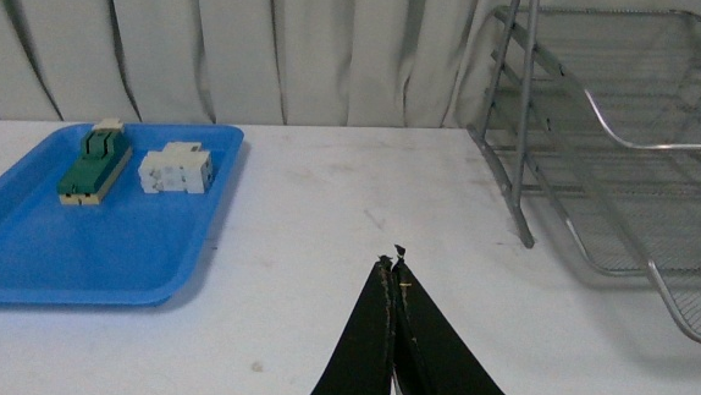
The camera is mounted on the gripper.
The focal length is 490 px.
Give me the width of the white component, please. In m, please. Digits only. 0.083
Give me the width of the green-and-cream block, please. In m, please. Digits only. 0.052
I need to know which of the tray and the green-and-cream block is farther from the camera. green-and-cream block
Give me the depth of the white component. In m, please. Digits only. 0.563
